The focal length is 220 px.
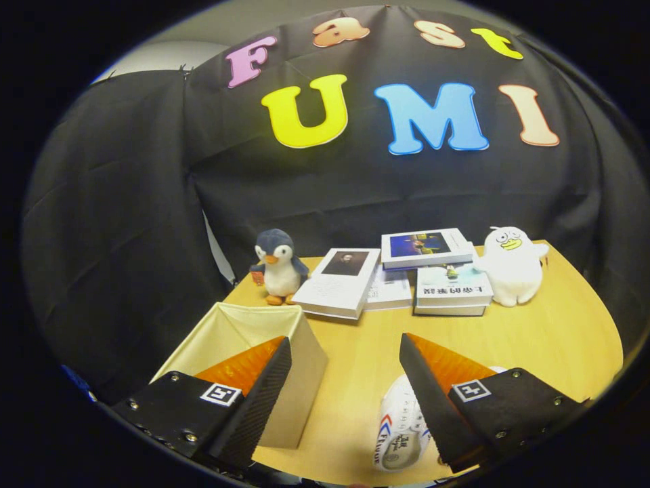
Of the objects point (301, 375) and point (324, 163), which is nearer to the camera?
point (301, 375)

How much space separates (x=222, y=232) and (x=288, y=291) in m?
0.678

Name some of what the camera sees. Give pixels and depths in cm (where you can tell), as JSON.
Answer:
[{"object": "storage box", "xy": [230, 332], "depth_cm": 38.5}, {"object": "table", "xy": [533, 332]}]

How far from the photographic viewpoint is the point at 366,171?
74.1cm

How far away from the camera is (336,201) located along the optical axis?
829 millimetres

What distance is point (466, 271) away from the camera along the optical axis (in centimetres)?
44.0

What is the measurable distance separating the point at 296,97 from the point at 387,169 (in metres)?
0.475

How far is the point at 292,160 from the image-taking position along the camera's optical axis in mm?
796

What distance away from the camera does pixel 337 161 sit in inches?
29.61

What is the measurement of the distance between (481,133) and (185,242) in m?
1.335

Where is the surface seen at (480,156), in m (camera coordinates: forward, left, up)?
(0.572, -0.525, 0.359)

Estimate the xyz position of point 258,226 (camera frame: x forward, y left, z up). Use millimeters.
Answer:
(983, 305, 95)

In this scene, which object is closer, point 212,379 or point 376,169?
point 212,379

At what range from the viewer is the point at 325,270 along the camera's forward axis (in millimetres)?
598

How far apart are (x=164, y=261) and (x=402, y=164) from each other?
1.079m

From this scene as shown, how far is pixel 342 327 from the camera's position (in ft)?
1.548

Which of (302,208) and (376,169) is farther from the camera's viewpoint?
(302,208)

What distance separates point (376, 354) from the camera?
0.377 metres
